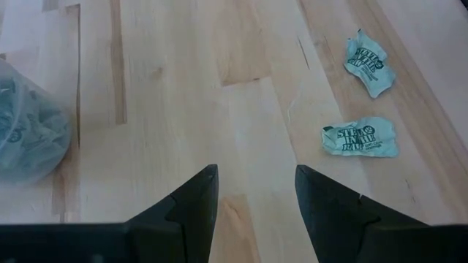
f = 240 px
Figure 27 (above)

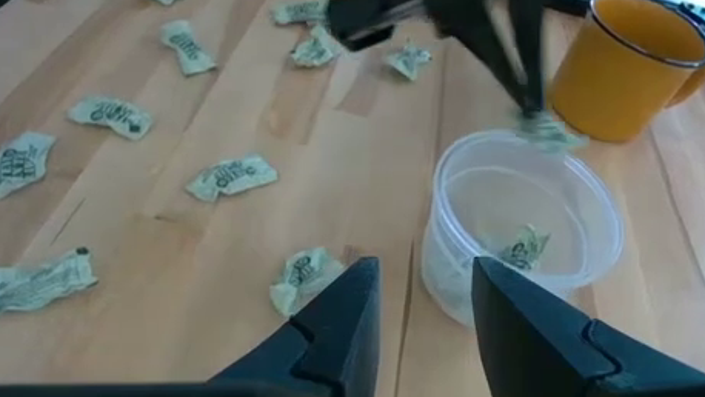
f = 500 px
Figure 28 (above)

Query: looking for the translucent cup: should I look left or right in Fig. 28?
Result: right
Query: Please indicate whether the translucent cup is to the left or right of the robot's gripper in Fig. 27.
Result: left
